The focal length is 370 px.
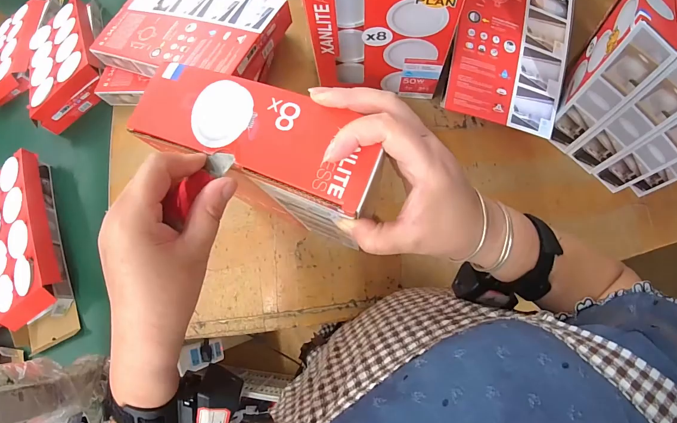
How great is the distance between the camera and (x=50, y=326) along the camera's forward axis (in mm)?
534

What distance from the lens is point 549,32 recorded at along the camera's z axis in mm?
444

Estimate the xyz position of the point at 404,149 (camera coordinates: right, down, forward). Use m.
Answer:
(0.039, -0.036, 0.208)

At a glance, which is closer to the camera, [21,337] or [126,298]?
[126,298]

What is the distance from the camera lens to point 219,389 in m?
0.223

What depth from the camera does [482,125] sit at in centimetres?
55.6

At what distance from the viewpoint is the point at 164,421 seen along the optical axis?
0.194m

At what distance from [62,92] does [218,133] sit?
0.602 metres

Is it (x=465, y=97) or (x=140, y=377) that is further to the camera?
(x=465, y=97)

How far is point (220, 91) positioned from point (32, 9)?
1024mm

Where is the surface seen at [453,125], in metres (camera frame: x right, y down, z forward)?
(0.186, -0.140, 0.560)

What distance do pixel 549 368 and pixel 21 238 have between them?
758 millimetres

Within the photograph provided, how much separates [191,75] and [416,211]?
18.5 centimetres

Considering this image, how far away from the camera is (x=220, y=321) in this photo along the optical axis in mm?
506

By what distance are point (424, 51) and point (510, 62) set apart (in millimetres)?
142

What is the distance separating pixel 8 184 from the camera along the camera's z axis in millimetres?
502

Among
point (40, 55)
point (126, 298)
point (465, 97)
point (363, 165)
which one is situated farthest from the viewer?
point (40, 55)

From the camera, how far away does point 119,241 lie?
0.172m

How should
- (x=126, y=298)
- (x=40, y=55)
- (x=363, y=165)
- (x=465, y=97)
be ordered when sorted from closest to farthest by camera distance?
(x=126, y=298) → (x=363, y=165) → (x=465, y=97) → (x=40, y=55)

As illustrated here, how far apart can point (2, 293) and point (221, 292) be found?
458mm

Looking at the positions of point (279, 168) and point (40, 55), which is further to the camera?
point (40, 55)

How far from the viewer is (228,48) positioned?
18.55 inches

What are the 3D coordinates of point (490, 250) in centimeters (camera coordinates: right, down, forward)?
(11.2, 2.7, 25.2)
